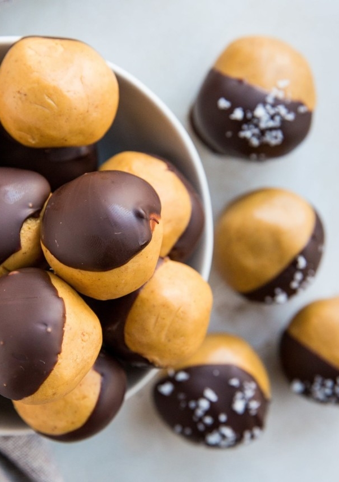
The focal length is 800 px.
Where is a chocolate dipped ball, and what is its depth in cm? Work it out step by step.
Pixel: (103, 233)
Opposite edges: (93, 297), (112, 170)
Span in pixels = sqrt((112 - 93)^2 + (297 - 170)^2) = 128 px
Actual span ≈ 3.2 cm
Distance = focal length * actual span / span in pixels = 800 * 3.2 / 128 = 20.0 cm
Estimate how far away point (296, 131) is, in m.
0.275
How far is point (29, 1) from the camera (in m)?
0.278
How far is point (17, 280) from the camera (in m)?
0.202
